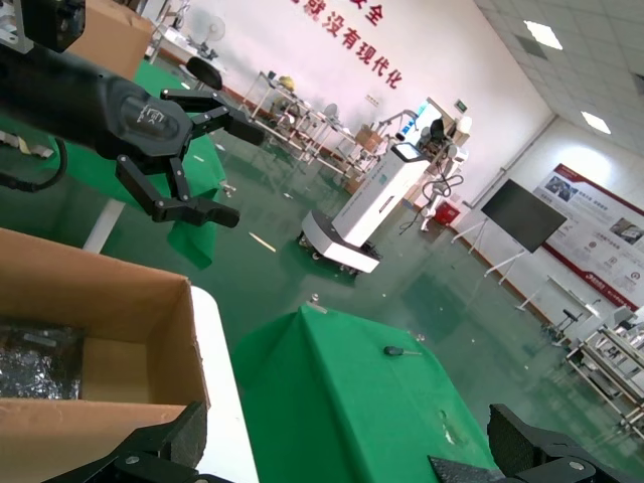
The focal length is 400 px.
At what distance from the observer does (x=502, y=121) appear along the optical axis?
29.502 ft

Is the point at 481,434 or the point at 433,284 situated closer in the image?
the point at 481,434

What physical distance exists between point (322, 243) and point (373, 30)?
17.514ft

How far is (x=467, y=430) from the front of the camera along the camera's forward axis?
118.6cm

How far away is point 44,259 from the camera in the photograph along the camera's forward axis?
20.99 inches

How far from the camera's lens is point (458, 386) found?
327.0 cm

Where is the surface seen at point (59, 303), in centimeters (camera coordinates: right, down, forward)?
(-39.5, 8.9, 58.3)

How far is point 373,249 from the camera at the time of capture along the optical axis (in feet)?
12.02

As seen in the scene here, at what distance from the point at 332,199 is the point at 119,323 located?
16.143ft

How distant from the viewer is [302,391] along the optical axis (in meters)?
1.04

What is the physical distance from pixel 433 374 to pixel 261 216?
2491mm

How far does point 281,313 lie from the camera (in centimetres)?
252.6

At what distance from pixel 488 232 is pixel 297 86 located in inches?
216.49

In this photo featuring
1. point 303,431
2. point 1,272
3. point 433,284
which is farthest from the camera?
point 433,284

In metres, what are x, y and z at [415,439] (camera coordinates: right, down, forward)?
(0.231, 0.497, 0.996)

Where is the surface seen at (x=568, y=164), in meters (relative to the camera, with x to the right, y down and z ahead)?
(5.401, -1.762, 8.649)

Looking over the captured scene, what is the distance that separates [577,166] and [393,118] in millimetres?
4300

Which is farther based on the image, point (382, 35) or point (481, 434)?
point (382, 35)

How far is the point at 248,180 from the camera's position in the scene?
4076mm

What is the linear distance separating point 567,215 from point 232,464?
30.916 feet

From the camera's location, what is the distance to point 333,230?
11.241 feet

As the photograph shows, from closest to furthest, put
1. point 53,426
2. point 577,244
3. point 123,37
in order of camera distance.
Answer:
1. point 53,426
2. point 123,37
3. point 577,244
